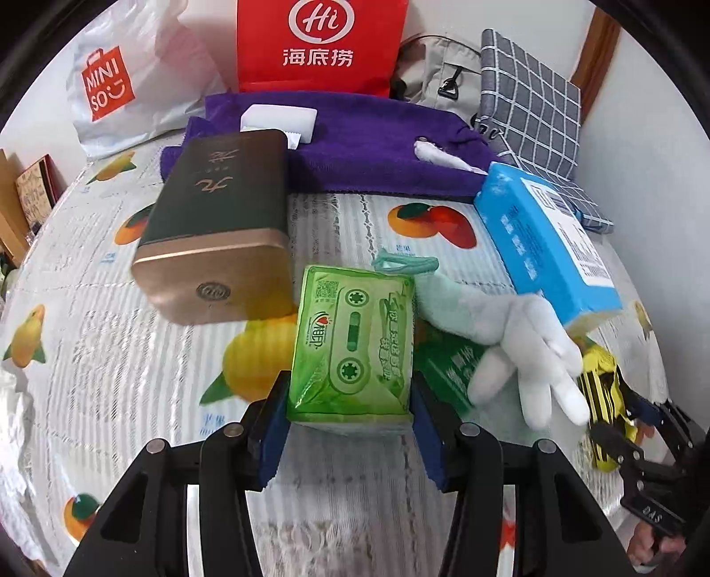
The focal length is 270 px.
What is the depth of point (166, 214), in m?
0.106
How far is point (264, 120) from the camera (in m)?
0.226
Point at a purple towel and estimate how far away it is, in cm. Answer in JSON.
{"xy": [355, 142], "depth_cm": 26.7}
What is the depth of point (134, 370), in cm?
12.3
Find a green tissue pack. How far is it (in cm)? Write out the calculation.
Location: (353, 344)
Endpoints: (295, 345), (412, 358)
Apparent size = √((412 - 295)² + (358 - 345)²) = 118 px
Real size ≈ 4.7 cm
Depth = focal length · real size / apparent size = 270 · 4.7 / 118 = 10.8 cm
